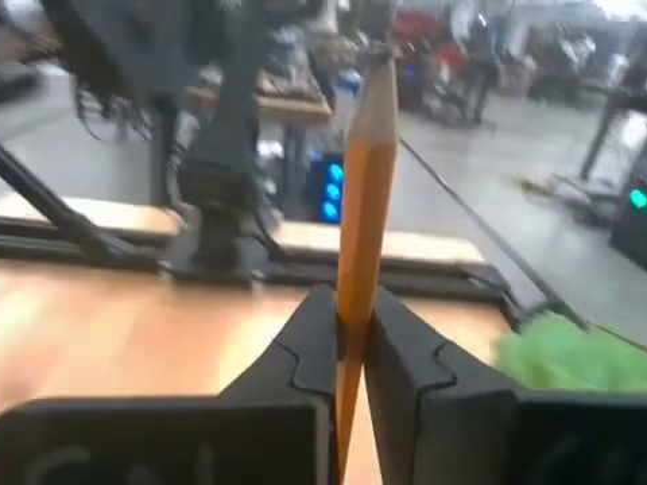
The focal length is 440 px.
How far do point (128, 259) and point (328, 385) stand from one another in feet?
1.658

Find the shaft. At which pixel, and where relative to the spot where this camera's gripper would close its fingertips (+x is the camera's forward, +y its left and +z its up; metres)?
[355,291], offset (-0.024, 0.000, 0.009)

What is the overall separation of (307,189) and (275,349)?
2536 millimetres

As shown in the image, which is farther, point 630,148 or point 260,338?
point 630,148

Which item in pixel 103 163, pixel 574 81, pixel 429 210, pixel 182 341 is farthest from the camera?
pixel 574 81

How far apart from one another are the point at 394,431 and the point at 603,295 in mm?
2895

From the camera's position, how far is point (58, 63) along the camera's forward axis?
199 mm

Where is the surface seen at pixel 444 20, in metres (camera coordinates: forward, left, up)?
(4.328, -1.177, 2.172)

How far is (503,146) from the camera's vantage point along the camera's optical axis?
15.323 feet

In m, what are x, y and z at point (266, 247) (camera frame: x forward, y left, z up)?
(0.561, 0.074, -0.006)

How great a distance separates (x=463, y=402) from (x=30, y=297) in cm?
51.1

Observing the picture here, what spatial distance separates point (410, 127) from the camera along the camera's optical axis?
4931mm

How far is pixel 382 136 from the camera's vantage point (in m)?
0.070

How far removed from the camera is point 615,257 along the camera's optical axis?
3.009 metres

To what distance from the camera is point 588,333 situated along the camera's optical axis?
0.861 feet

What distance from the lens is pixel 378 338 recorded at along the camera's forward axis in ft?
0.269

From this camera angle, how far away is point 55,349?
38.6 cm

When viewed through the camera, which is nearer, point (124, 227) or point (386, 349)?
point (386, 349)
